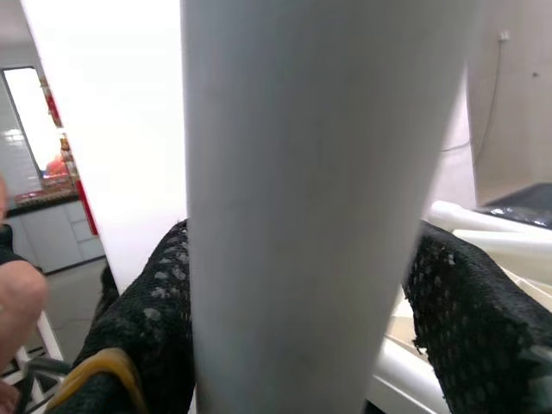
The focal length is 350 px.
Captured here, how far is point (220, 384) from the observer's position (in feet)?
0.197

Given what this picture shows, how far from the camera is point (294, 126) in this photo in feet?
0.164

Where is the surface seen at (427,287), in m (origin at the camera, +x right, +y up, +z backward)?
(0.033, -0.018, -0.076)

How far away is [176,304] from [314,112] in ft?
0.136

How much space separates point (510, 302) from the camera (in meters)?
0.060

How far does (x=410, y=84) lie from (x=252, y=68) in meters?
0.023

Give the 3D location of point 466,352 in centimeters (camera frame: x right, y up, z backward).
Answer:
(3.4, -2.7, -6.3)

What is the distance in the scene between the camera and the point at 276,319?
0.178 ft

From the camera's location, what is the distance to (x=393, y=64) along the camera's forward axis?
4.8 centimetres

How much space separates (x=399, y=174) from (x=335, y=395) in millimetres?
40

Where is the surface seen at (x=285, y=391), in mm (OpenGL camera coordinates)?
(1, -32, -58)

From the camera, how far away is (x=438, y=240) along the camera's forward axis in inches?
3.02

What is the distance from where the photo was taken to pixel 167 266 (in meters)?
0.069

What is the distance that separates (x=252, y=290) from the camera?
5.4 centimetres

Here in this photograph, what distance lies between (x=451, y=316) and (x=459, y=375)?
1.1cm

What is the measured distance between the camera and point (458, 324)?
0.066 m
